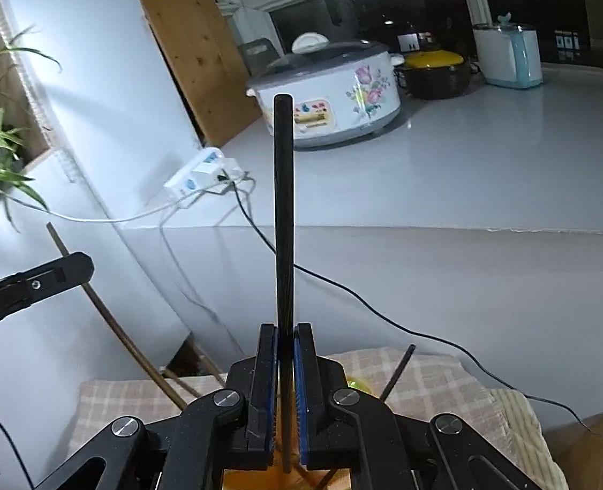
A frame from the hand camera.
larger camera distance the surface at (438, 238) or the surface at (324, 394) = the surface at (438, 238)
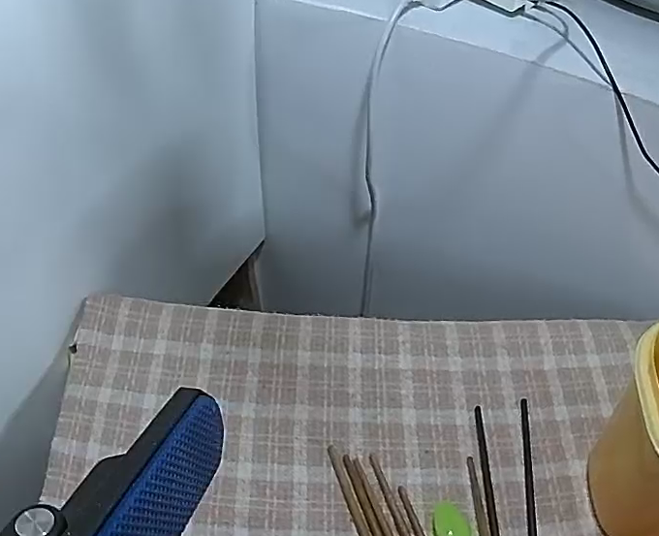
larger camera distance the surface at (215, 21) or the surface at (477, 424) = the surface at (215, 21)
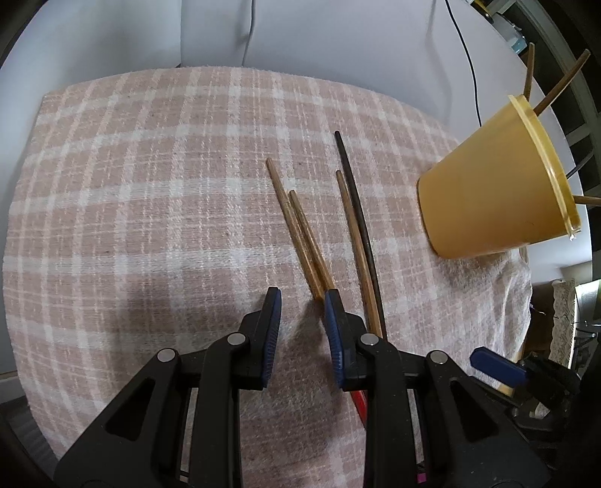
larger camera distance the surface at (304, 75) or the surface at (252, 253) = the surface at (304, 75)
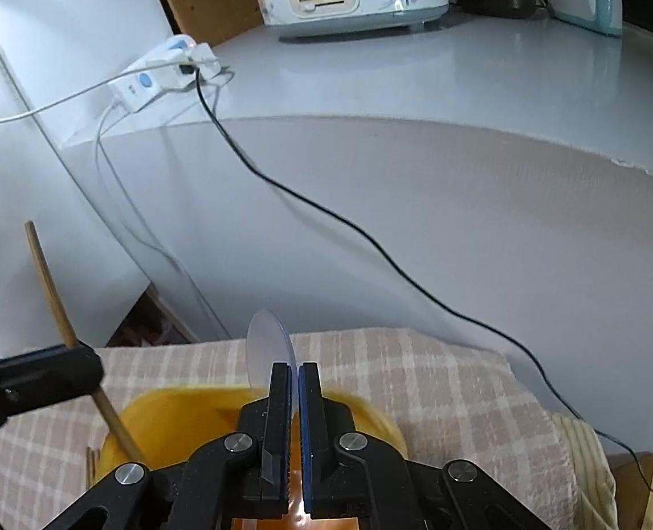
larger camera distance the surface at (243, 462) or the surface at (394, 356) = the surface at (394, 356)
